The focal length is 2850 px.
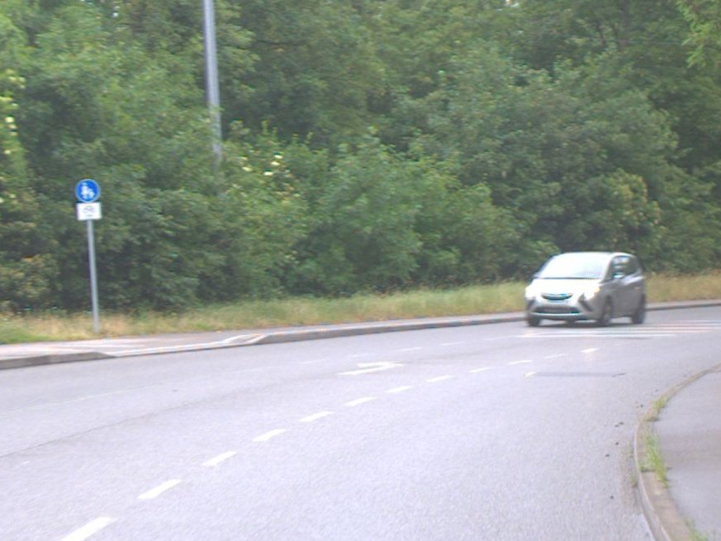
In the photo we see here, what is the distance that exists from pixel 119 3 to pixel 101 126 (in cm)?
971

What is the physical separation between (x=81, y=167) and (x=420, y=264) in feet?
76.4

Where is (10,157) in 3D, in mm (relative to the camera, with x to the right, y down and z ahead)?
(-6555, -2115, 53120)

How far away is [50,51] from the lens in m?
56.8

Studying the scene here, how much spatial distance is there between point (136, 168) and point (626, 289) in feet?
38.1

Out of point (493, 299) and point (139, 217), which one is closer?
point (139, 217)

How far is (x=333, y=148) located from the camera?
254 feet

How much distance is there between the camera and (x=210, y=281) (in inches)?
2371

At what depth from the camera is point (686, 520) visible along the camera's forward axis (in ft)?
52.3

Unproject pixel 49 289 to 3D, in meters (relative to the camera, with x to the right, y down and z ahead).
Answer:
(-5.95, 0.36, 54.23)

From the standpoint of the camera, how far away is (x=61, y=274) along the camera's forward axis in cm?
5451

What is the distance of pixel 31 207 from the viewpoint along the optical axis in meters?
54.2

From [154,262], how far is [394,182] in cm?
2120

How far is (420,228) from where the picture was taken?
256ft

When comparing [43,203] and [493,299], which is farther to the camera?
[493,299]

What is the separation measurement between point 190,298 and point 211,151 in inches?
125

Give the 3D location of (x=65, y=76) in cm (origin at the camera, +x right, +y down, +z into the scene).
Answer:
(-572, -373, 5506)

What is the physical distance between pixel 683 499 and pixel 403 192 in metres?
60.7

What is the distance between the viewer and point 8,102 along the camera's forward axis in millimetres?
53374

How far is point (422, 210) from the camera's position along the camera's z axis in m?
77.8
